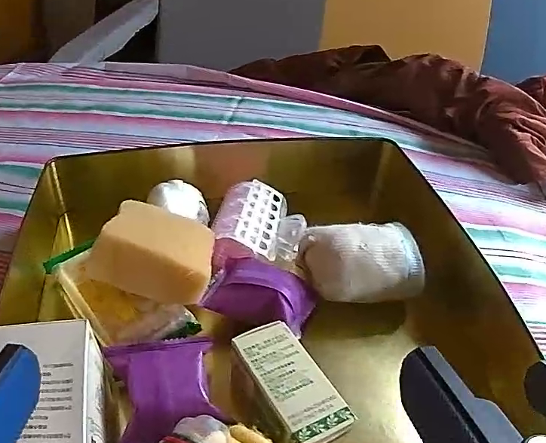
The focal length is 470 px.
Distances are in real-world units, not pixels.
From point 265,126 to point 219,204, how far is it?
0.178 m

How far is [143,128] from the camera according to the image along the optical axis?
468 mm

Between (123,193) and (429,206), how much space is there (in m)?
0.235

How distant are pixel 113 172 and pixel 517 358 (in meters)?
0.310

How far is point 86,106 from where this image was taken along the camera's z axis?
0.501m

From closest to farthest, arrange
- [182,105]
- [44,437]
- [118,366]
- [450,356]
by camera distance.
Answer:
[44,437]
[118,366]
[450,356]
[182,105]

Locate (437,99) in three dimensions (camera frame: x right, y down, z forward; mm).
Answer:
(197, -143, 515)

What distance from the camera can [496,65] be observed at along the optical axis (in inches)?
37.18

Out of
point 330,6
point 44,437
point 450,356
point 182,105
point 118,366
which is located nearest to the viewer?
point 44,437

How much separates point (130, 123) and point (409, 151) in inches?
11.79

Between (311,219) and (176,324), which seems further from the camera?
(311,219)

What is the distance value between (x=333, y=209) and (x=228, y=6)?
749 mm

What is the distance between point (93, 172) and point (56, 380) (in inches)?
7.83

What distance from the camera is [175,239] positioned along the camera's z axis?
0.853ft

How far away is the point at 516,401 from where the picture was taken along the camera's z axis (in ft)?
0.762

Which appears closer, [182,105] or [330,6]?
[182,105]

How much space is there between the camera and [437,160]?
47.5 cm

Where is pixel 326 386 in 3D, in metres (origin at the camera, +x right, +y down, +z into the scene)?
(0.027, 0.078, 0.213)

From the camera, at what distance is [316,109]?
0.531 metres

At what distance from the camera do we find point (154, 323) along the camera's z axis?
0.250 m

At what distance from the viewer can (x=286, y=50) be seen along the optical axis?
98.7cm

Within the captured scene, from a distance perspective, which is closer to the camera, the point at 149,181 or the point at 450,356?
the point at 450,356

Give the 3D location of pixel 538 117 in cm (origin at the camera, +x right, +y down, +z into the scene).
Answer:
(31.6, -11.9, 47.8)
